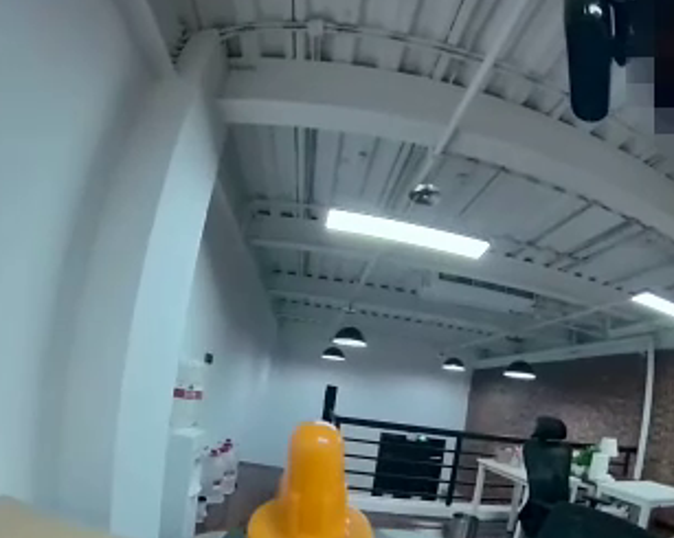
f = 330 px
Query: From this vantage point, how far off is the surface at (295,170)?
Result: 2.769 m
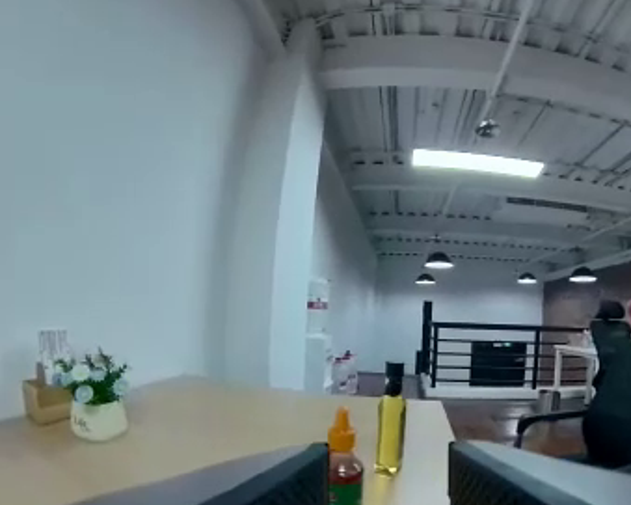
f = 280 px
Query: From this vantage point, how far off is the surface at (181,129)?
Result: 1.099 m
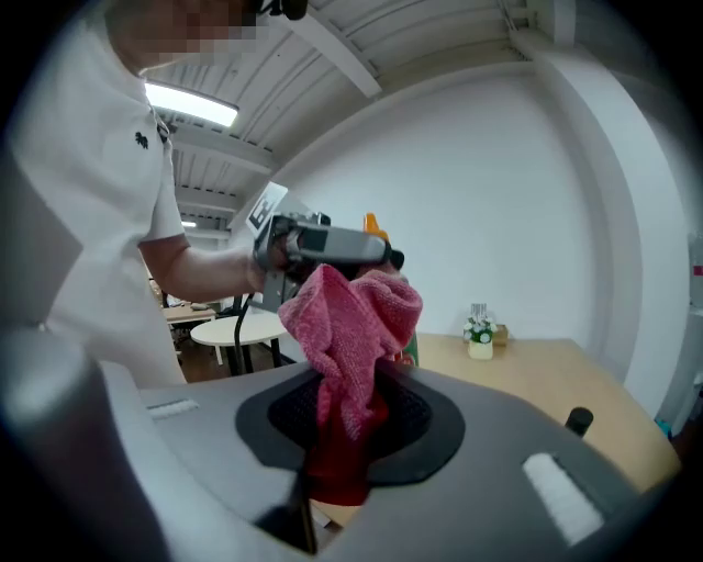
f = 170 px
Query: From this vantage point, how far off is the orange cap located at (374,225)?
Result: 0.173 m
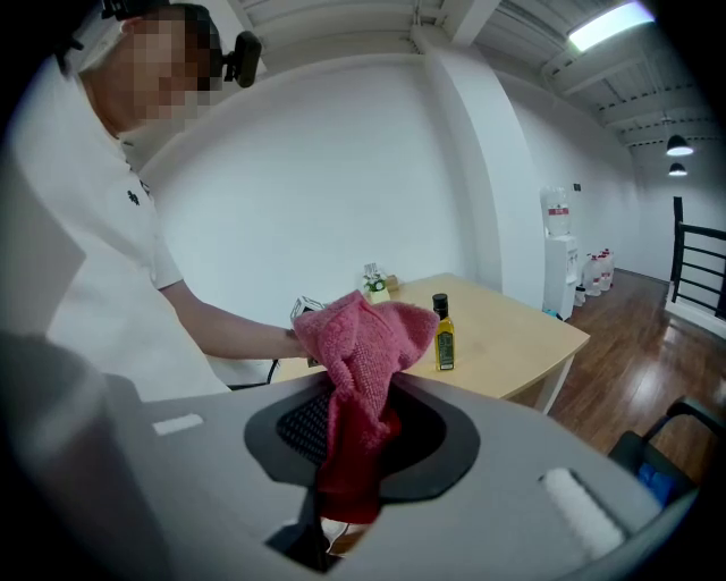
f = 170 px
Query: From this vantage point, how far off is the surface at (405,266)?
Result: 1.209 m
